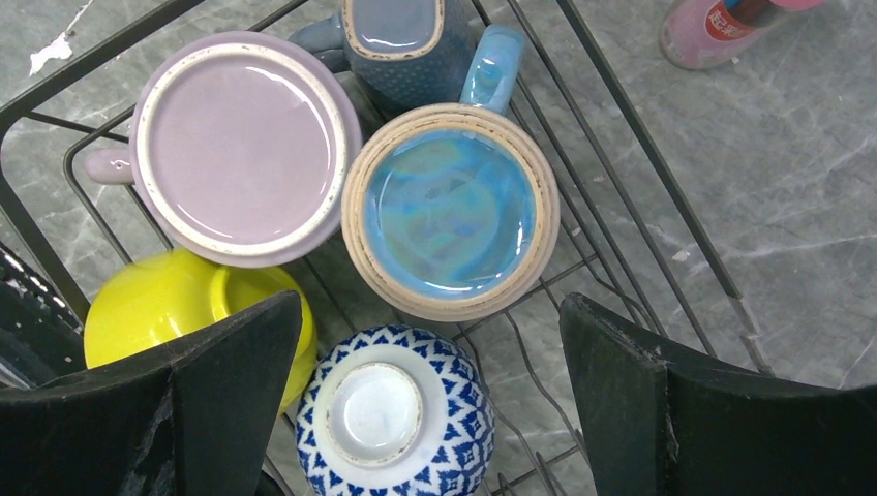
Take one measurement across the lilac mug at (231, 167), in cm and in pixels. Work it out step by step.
Physical size ≈ 10.1 cm
Opposite edges: (177, 241), (312, 57)
Size in the image = √((312 − 177)² + (241 − 57)²) = 228 px
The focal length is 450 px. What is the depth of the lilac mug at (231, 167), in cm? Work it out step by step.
Distance from the camera = focal length × physical size / size in the image = 450 × 10.1 / 228 = 19.9 cm
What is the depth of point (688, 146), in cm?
30.0
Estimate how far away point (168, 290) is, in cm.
19.5
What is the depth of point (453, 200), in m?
0.169
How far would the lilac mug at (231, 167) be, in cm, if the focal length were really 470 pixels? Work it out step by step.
Distance from the camera = focal length × physical size / size in the image = 470 × 10.1 / 228 = 20.8 cm
